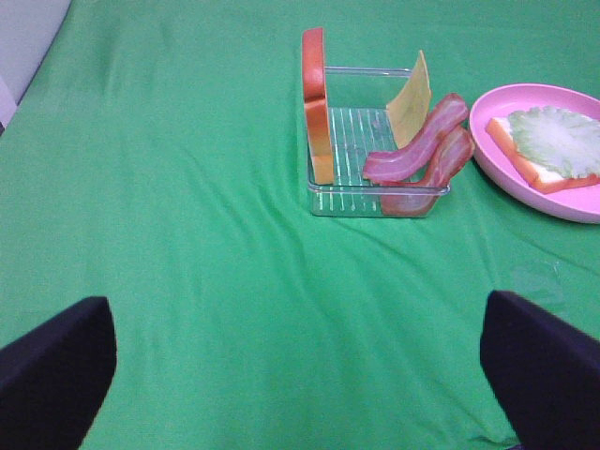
Across and up/down, how far is the green cloth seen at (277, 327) from where the TCP is pointing in centimeters? Leave out the unit. Positive means right and down.
Answer:
[-1.4, +15.9]
Determine how far the end effector tips are from the bread slice seen at (545, 180). Answer in centimeters. Leave out the unit.
Answer:
44.4
From this vantage point, how far off is the green cloth in centimeters? Leave out the unit.
Answer:
38.3
